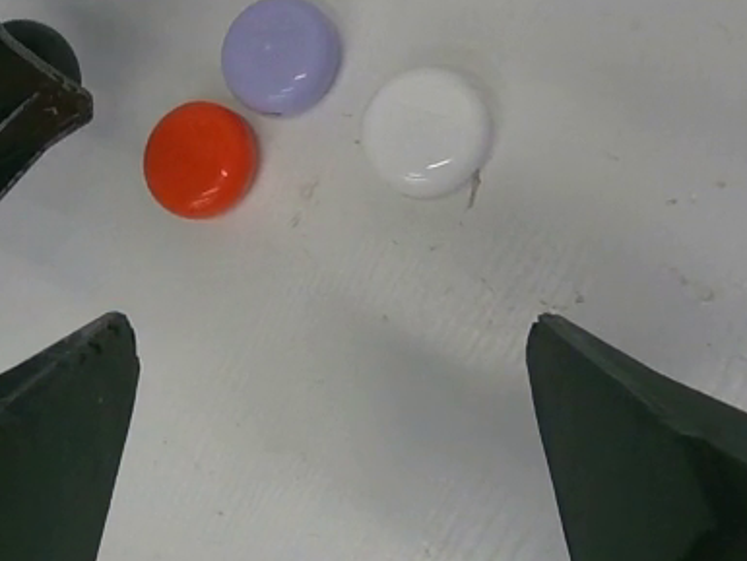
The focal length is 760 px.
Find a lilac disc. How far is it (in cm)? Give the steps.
Position in the image: (284, 49)
Edges: (238, 99), (323, 13)
Span in the image = sqrt((323 - 238)^2 + (99 - 13)^2) = 121 px
Physical span ≈ 4.8 cm
Depth = focal length * physical span / span in the image = 760 * 4.8 / 121 = 30.1 cm
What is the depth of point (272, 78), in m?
0.301
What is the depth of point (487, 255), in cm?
28.5
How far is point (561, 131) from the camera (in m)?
0.282
